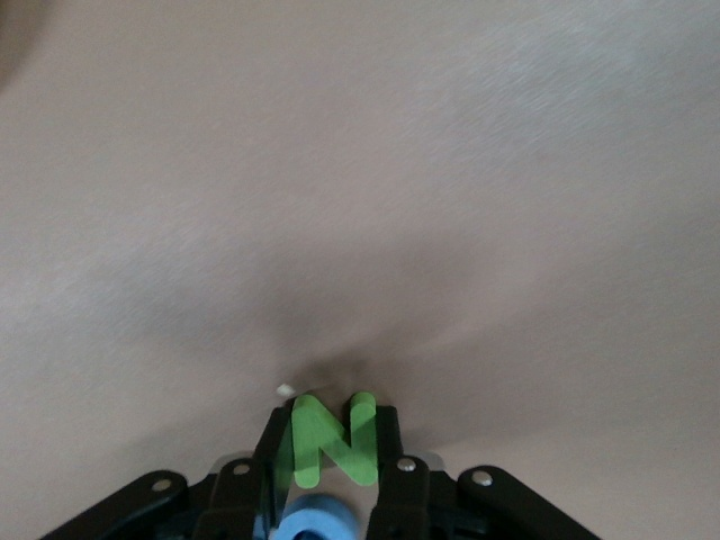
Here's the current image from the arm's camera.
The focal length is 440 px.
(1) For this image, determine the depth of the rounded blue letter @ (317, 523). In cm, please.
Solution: Around 15.8 centimetres.
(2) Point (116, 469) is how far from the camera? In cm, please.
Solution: Around 17.0 centimetres.
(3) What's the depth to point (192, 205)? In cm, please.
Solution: Around 15.0 centimetres.
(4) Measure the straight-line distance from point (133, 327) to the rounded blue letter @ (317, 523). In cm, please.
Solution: Around 9.9 centimetres.
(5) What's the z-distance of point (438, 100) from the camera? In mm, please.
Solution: Around 139 millimetres.
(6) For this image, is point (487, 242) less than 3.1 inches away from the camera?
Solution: No.
